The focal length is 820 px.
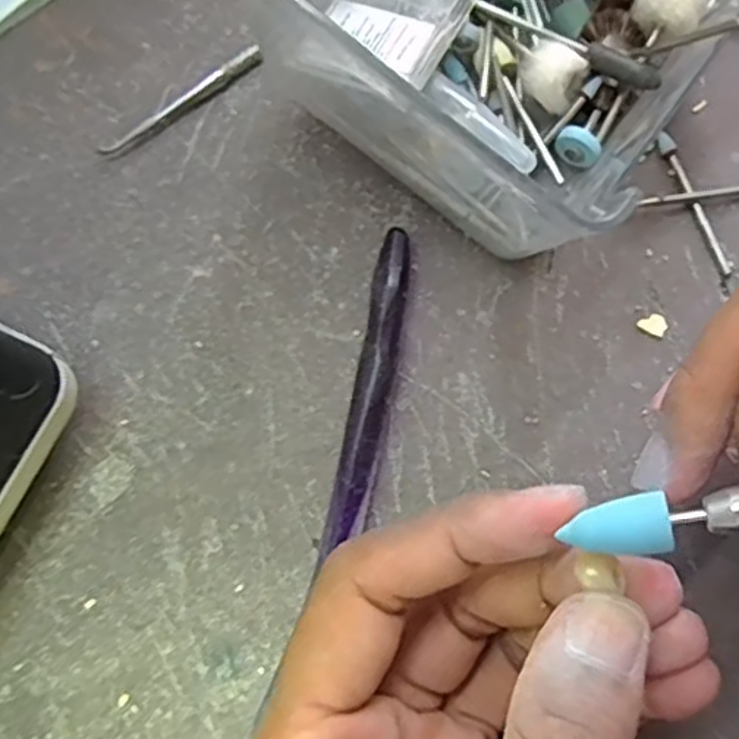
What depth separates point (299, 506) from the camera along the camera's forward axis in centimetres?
20.6

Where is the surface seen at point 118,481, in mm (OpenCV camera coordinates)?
(-63, 28, 213)

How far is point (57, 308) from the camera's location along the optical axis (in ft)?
0.737

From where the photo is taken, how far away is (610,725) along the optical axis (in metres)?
0.130

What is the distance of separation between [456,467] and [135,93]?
0.138 metres

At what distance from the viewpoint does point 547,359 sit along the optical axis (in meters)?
0.208

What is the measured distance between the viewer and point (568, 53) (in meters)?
0.198

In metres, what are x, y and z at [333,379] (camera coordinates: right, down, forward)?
(-0.009, 0.002, 0.213)

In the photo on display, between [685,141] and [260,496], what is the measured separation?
0.478 feet

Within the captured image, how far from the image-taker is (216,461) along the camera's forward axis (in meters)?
0.212

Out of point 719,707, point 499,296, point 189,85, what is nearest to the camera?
point 719,707

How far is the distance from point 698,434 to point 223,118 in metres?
0.156

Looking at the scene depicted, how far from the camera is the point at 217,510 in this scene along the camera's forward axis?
0.208m

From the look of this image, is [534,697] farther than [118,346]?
No

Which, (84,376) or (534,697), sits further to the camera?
(84,376)

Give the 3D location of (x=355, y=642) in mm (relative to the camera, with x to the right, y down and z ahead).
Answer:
(-2, 50, 150)

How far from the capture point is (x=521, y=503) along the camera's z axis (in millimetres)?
144

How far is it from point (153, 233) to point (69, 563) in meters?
0.087

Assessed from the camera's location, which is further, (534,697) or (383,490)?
(383,490)

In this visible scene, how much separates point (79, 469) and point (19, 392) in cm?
4.2

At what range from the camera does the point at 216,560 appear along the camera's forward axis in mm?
205

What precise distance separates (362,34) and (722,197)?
10.1 centimetres

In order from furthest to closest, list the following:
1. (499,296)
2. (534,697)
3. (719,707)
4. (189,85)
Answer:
1. (189,85)
2. (499,296)
3. (719,707)
4. (534,697)
